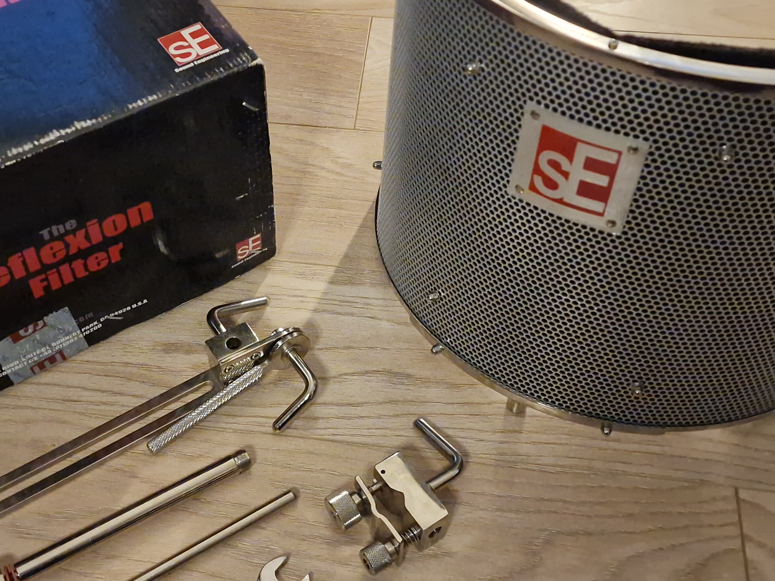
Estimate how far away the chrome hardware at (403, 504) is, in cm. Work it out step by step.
Edge pixels: (360, 552), (465, 460)
Physical size ≈ 9.7 cm
Apparent size = √((465 − 360)² + (552 − 460)²) = 140 px
Focal length ≈ 1050 px
Distance = focal length × physical size / apparent size = 1050 × 9.7 / 140 = 72.8 cm
